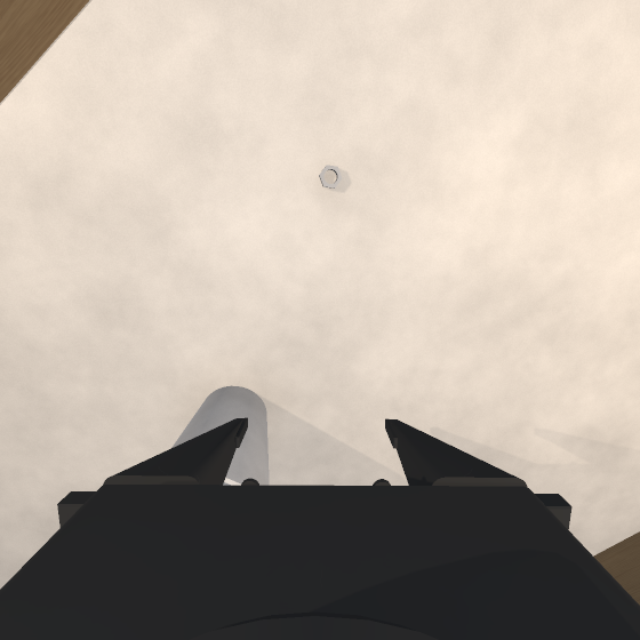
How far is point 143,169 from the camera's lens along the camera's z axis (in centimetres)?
21.7

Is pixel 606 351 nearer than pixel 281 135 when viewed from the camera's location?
No

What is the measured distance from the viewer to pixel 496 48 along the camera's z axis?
0.206m

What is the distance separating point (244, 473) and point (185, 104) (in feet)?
0.712

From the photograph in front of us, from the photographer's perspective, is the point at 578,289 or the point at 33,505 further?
the point at 33,505

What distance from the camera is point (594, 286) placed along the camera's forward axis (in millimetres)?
262

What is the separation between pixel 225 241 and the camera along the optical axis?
0.771ft

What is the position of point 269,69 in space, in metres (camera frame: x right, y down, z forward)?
(-0.030, -0.148, 0.203)

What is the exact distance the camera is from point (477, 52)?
206 mm

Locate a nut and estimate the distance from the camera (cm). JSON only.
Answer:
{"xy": [337, 174], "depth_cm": 21.8}

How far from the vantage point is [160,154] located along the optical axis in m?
0.215

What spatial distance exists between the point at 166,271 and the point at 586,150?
11.63 inches

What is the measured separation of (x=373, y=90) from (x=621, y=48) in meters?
0.153

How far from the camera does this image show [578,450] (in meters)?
0.316

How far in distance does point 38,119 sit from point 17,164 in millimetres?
31

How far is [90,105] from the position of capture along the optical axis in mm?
204

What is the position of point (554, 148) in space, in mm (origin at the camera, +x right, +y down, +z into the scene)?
(155, -113, 227)

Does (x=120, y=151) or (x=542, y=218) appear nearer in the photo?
(x=120, y=151)
